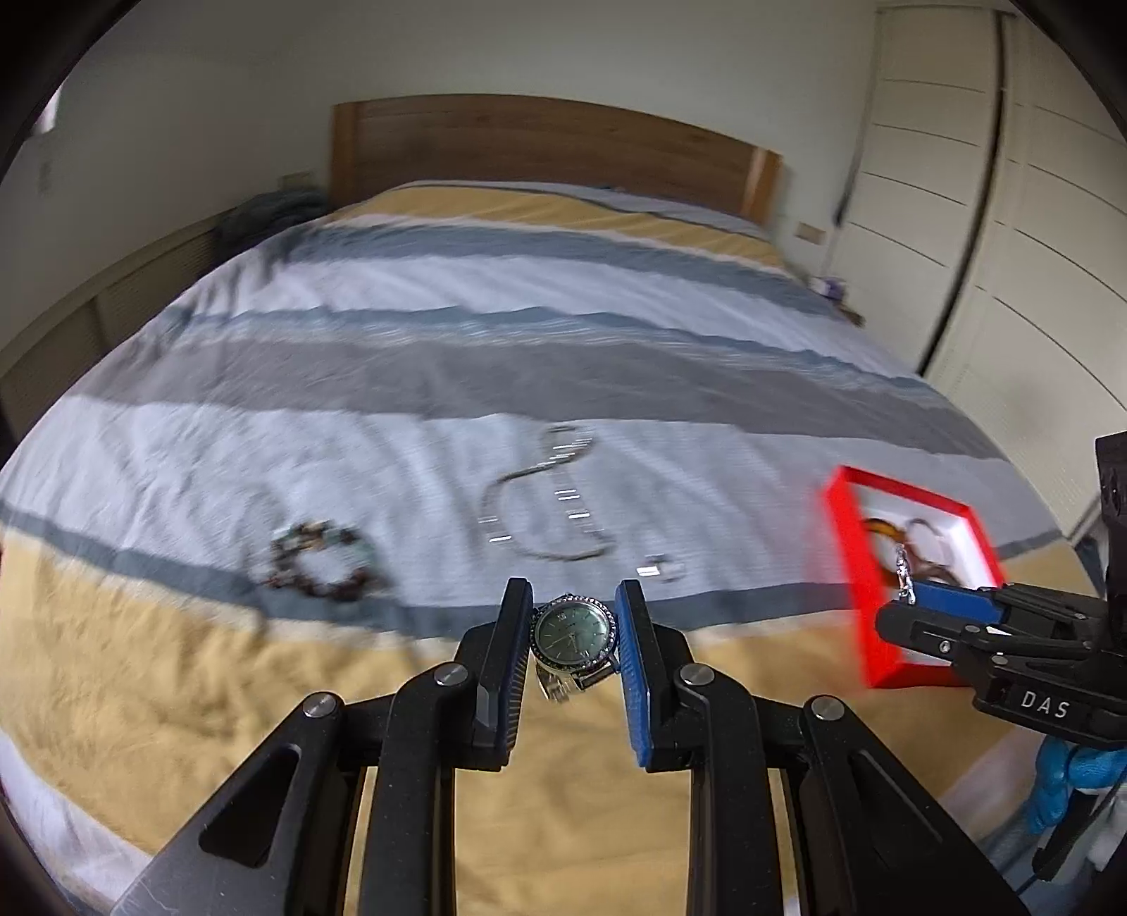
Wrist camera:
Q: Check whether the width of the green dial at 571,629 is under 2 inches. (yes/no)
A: yes
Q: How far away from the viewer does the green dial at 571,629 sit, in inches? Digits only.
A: 4.1
